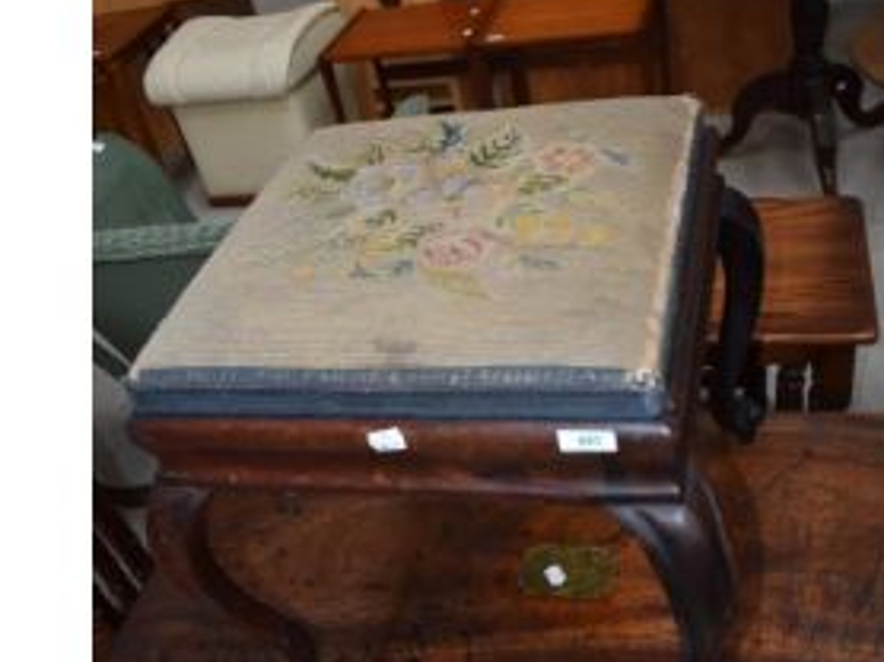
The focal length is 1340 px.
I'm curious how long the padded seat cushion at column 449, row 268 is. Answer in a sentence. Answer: I'd say 49.0 cm.
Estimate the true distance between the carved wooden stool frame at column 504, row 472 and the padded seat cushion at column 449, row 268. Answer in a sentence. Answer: The distance is about 18.3 cm.
